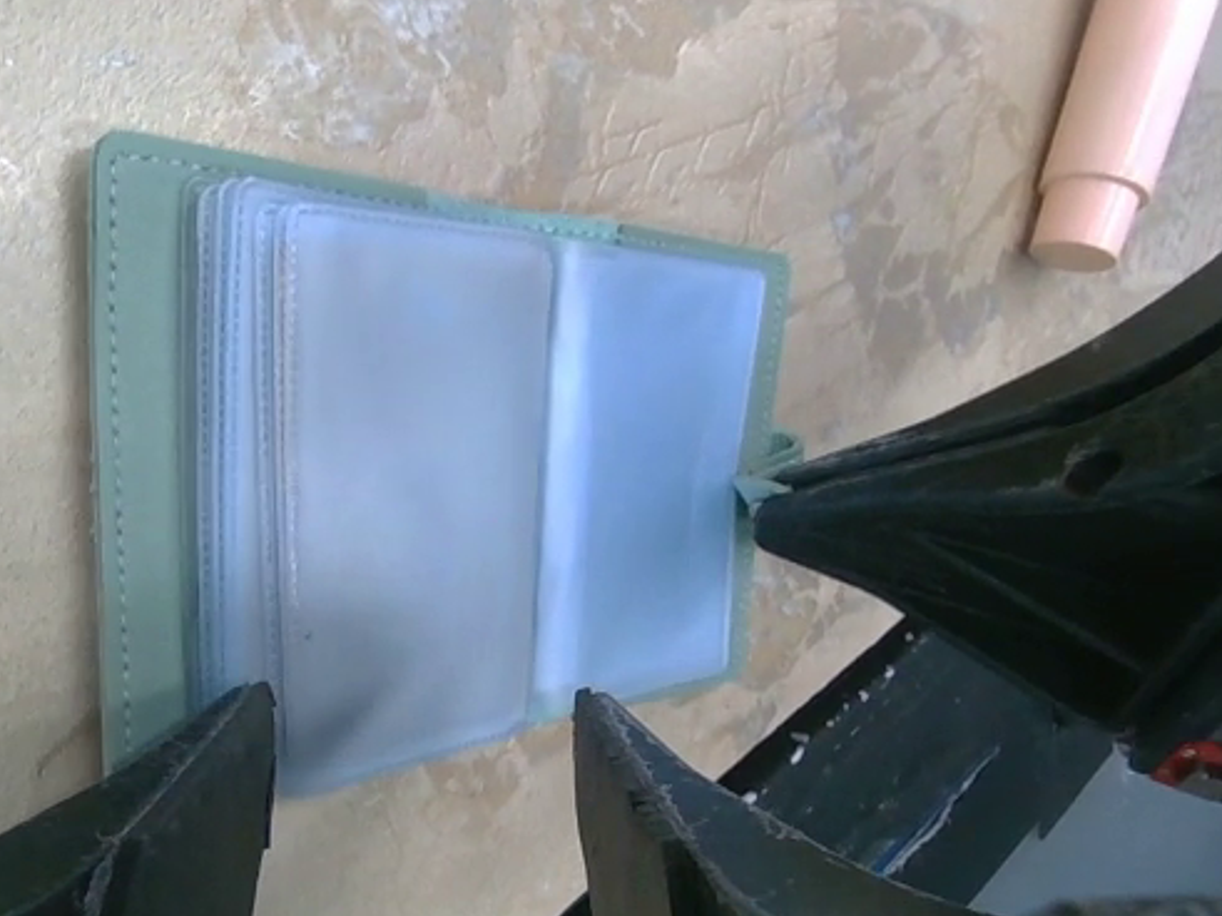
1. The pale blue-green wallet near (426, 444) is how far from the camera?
Somewhere near 16.9 centimeters.
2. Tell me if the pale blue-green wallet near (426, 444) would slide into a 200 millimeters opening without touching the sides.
Yes.
